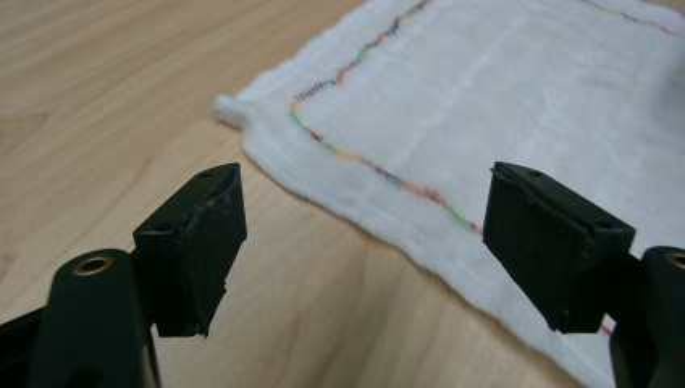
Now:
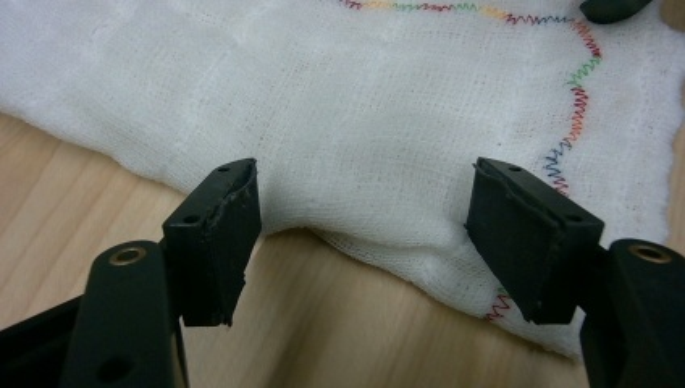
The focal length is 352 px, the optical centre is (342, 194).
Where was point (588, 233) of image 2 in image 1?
on the gripper
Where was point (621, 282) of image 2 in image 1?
on the gripper
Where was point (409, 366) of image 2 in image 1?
out of view
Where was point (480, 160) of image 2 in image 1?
on the gripper
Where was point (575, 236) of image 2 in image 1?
on the gripper
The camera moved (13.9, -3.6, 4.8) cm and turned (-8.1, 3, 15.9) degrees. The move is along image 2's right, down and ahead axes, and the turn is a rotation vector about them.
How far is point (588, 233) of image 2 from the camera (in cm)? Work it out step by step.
Match in image 1: it moves with the camera, so can't triangulate
Depth by eye ≈ 6.4 cm
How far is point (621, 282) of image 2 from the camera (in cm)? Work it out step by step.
Match in image 1: it moves with the camera, so can't triangulate
Depth by eye ≈ 5.9 cm
